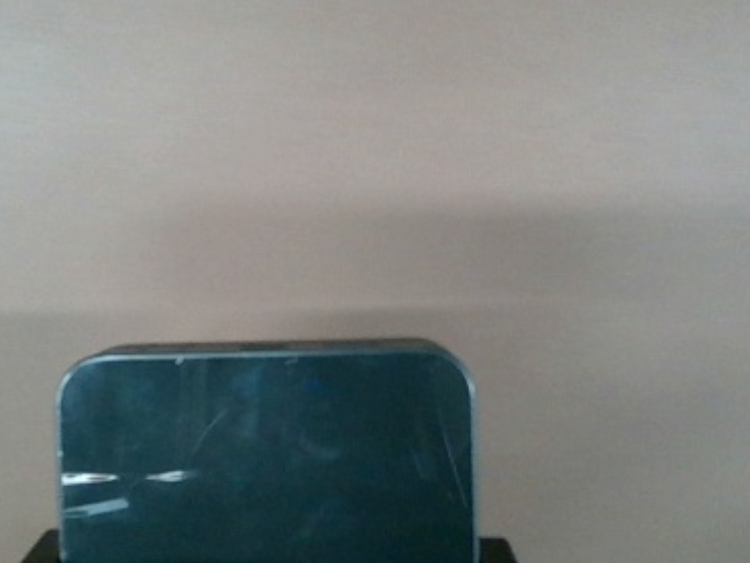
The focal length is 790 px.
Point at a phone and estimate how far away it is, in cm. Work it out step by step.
Pixel: (270, 539)
Edges: (62, 559), (478, 551)
Size in the image = sqrt((478 - 62)**2 + (559 - 551)**2) = 416 px
Actual size ~ 7.4 cm
Depth = focal length * actual size / size in the image = 790 * 7.4 / 416 = 14.1 cm
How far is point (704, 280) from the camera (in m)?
0.251
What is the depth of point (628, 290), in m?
0.250
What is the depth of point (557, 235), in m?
0.246
